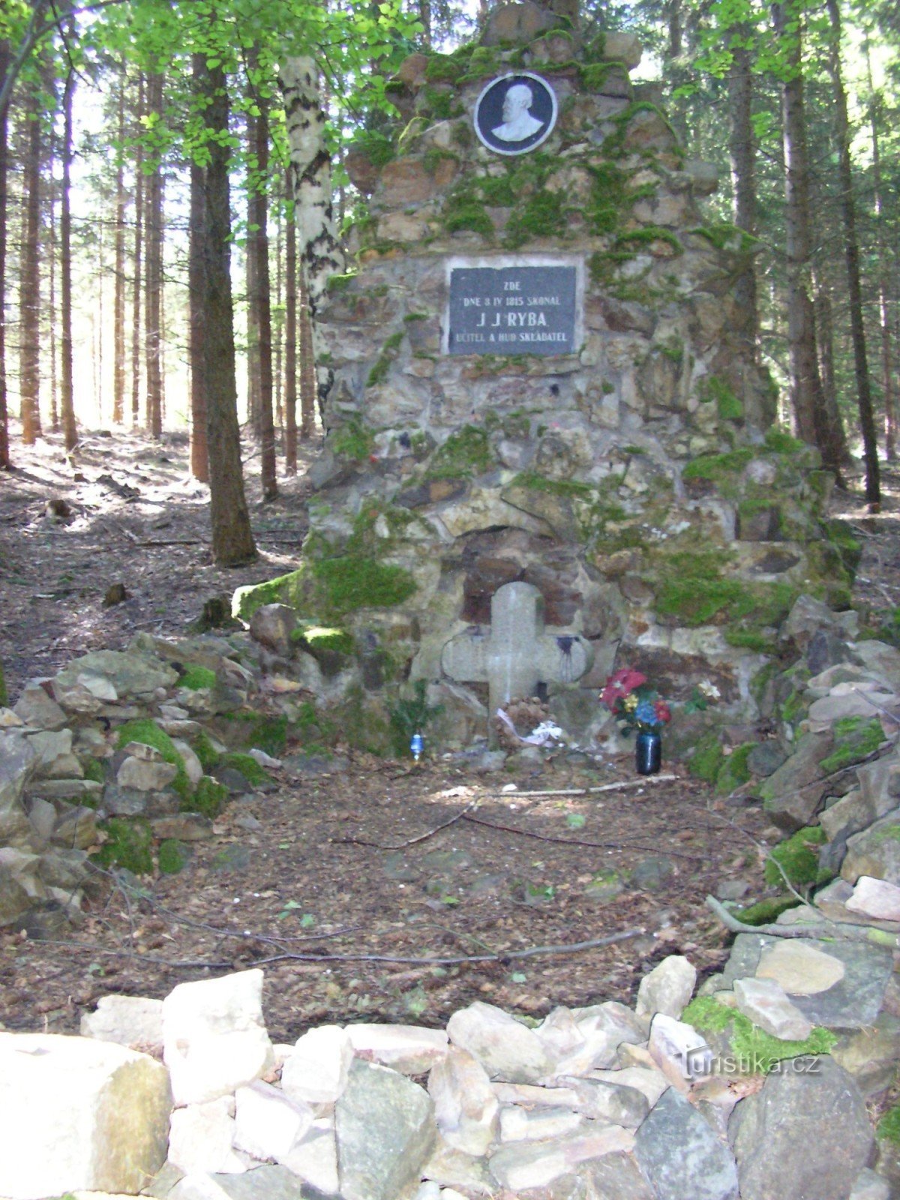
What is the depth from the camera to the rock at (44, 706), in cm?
453.5
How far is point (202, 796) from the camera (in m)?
4.90
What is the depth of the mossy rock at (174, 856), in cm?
439.5
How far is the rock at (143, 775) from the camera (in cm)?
458.2
